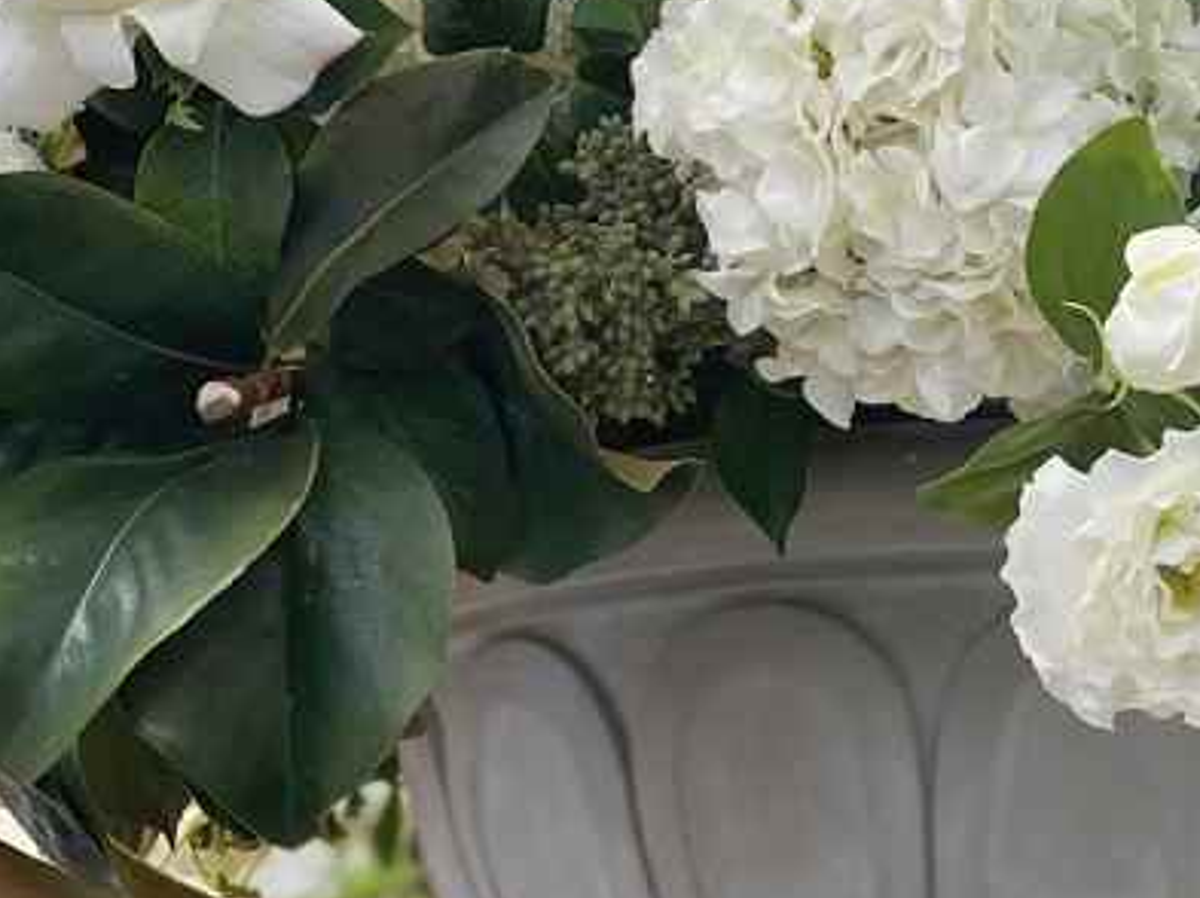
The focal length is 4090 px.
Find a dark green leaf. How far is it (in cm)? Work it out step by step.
Pixel: (309, 642)
Opposite edges: (218, 814), (410, 453)
Size in the image = √((410 - 218)² + (814 - 453)²) = 409 px
Real size ≈ 9.3 cm
Distance = focal length × real size / size in the image = 4090 × 9.3 / 409 = 93.0 cm
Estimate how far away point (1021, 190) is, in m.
0.952
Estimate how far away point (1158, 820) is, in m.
1.087
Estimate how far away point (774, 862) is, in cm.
109.9
